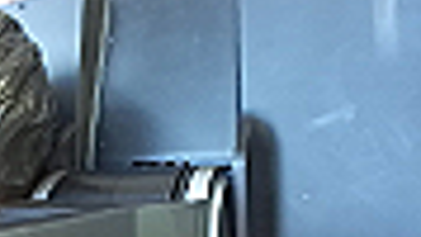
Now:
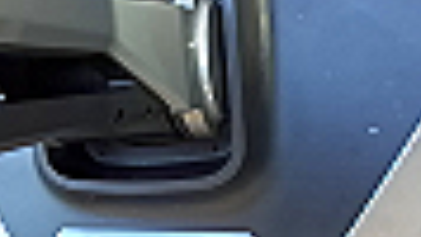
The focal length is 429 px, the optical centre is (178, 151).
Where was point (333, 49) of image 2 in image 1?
[339, 236]
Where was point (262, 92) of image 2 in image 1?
out of view
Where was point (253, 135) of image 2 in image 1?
out of view
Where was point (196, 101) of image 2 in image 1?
out of view
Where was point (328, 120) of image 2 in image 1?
out of view
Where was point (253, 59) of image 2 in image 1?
out of view
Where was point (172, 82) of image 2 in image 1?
out of view
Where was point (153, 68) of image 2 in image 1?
out of view
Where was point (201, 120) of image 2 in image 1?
out of view
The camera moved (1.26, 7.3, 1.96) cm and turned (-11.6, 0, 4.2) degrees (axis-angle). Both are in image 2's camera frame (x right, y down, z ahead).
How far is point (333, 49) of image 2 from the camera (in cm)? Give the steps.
Same point in image 1: (339, 236)
Lens distortion: small
Without the rotation = (339, 236) rotated by (11.6, 0, -4.2) degrees = (339, 136)
Shift in y = 136 - 49 = 87 px
Pixels from centre = 136 - 151 = -15 px
Depth = (focal length × move down - pixels from centre × move ahead) / shift = (429 × 7.3 - (-15) × 1.96) / 87 = (3131.7 - (-29.4)) / 87 = 3161.1 / 87 = 36.3 cm
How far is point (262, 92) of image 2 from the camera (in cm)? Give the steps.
Same point in image 1: out of view, so can't triangulate
Estimated depth ≈ 37.6 cm
